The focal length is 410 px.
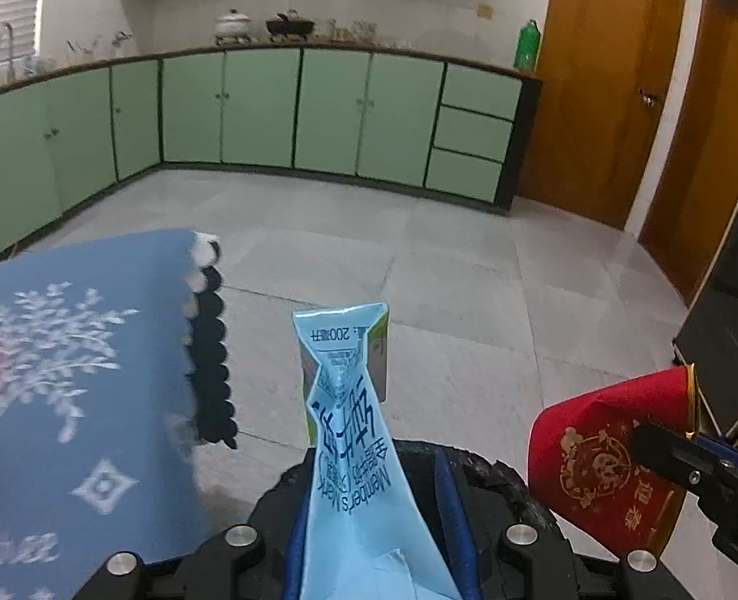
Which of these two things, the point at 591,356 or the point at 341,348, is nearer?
the point at 341,348

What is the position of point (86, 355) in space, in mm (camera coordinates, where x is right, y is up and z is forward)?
(-181, -29, 213)

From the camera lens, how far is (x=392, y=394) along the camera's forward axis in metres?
0.90

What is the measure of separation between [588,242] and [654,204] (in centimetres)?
66.8

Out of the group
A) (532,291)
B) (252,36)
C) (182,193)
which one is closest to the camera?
(532,291)

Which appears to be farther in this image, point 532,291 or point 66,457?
point 532,291

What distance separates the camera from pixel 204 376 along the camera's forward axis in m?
0.50

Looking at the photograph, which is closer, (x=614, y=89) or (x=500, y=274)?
(x=500, y=274)

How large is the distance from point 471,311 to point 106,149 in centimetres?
198.2

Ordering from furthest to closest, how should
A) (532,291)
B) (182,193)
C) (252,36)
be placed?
1. (252,36)
2. (182,193)
3. (532,291)

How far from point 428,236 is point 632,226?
1.65 meters

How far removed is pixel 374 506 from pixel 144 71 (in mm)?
2564

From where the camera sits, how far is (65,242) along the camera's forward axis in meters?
1.45

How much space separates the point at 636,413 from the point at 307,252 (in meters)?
1.35

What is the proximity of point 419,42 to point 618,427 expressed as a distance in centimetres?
251.7

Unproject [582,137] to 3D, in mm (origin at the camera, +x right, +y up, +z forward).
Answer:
(1303, 1056, 2143)

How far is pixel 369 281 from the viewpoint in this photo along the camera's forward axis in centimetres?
130.8

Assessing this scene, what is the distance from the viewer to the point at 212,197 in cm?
184.0

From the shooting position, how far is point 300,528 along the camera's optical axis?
0.08 m

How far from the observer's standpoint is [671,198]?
1978 mm

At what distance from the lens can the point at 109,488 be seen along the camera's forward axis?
0.473ft

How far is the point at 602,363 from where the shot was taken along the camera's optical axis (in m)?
1.09

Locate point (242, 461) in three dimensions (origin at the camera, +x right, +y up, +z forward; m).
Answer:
(-0.247, -0.304, 0.709)
